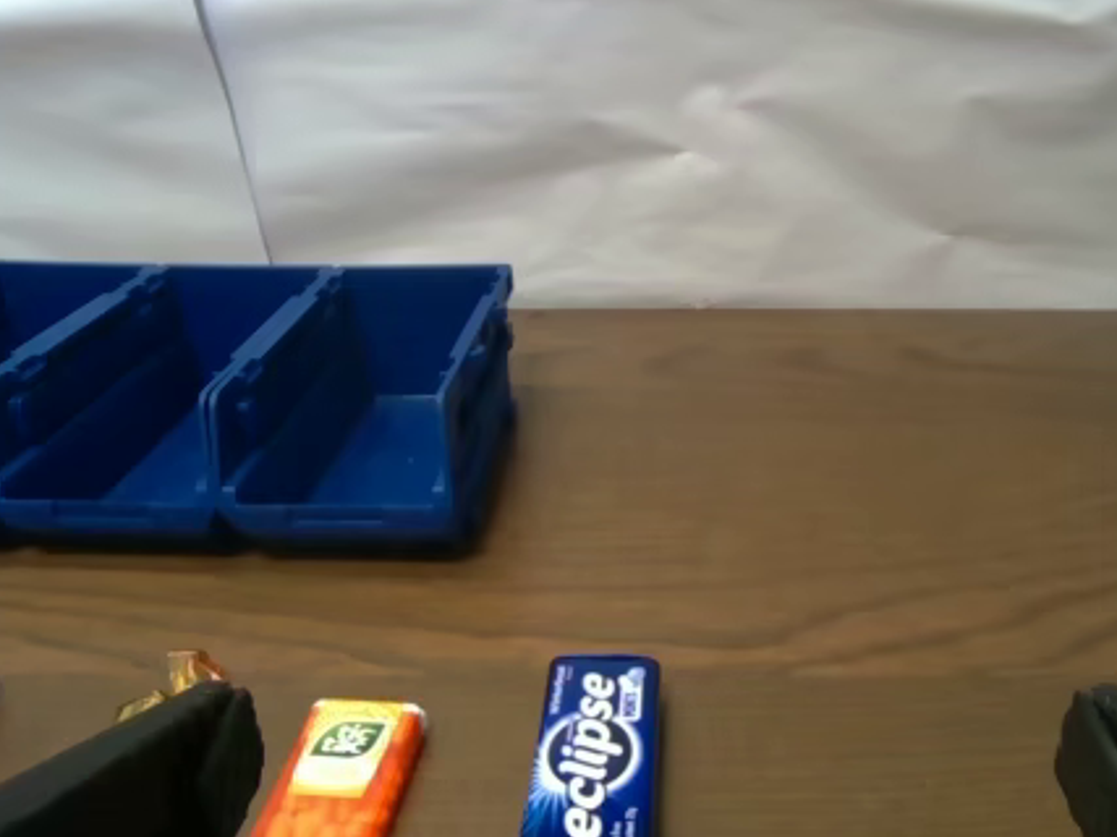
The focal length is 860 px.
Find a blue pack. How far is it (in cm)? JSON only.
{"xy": [589, 806], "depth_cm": 24.7}
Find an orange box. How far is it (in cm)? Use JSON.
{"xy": [328, 814], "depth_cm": 25.6}
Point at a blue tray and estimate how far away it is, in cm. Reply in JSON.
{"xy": [85, 401], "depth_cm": 40.4}
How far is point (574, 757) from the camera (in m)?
0.261
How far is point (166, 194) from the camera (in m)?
0.577
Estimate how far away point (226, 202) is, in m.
0.577
